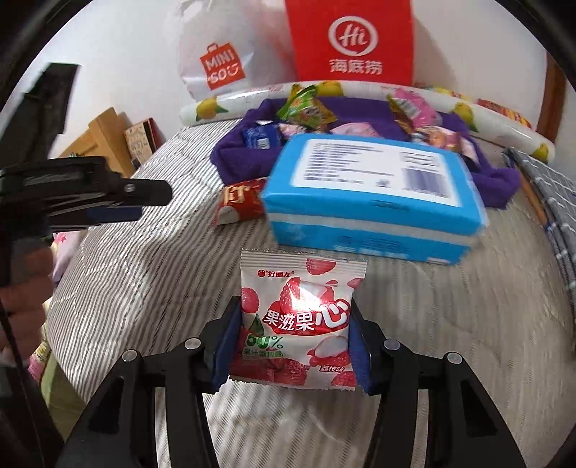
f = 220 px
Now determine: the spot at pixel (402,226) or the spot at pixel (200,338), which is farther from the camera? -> spot at pixel (402,226)
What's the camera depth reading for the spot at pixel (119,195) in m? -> 0.102
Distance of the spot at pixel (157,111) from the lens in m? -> 0.562
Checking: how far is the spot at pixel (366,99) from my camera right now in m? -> 0.301
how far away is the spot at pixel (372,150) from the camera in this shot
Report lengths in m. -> 0.153
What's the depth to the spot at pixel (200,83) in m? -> 0.357
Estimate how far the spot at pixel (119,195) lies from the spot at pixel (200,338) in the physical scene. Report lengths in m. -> 0.100
